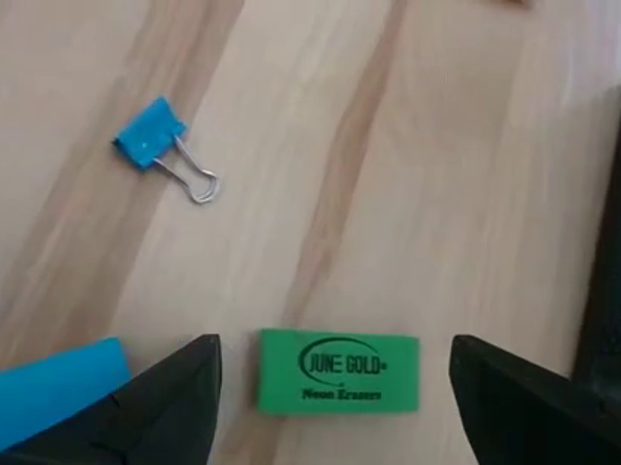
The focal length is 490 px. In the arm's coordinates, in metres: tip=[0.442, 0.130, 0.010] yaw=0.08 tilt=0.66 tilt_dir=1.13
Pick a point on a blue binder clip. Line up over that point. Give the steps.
Blue binder clip: pixel (164, 143)
Going straight down, the gripper lands at: (322, 354)
Error right in the picture ≈ -0.039 m
Error up in the picture ≈ 0.048 m
Picture right, in the arm's axes = (cos(yaw), sin(yaw)) = (cos(0.08), sin(0.08)) = (0.997, 0.080)
Picture up, in the arm's axes = (-sin(yaw), cos(yaw)) = (-0.080, 0.997)
Move = error right × picture right + error up × picture up = -0.039 × (0.997, 0.080) + 0.048 × (-0.080, 0.997) = (-0.043, 0.045) m
Target = tip + move = (0.442, 0.130) + (-0.043, 0.045) = (0.399, 0.175) m
Length of the move = √((-0.043)² + 0.045²) = 0.062 m
Lined up before the move (within 0.02 m)? 0.062 ≥ 0.02, so no
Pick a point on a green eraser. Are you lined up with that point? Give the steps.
Green eraser: pixel (340, 373)
Going straight down, the gripper lands at: (322, 354)
Error right in the picture ≈ 0.005 m
Error up in the picture ≈ -0.004 m
Picture right, in the arm's axes = (cos(yaw), sin(yaw)) = (cos(0.08), sin(0.08)) = (0.997, 0.080)
Picture up, in the arm's axes = (-sin(yaw), cos(yaw)) = (-0.080, 0.997)
Move = error right × picture right + error up × picture up = 0.005 × (0.997, 0.080) + (-0.004) × (-0.080, 0.997) = (0.005, -0.004) m
Target = tip + move = (0.442, 0.130) + (0.005, -0.004) = (0.447, 0.126) m
Length of the move = √(0.005² + (-0.004)²) = 0.006 m
Lined up (within 0.02 m)? 0.006 < 0.02, so yes
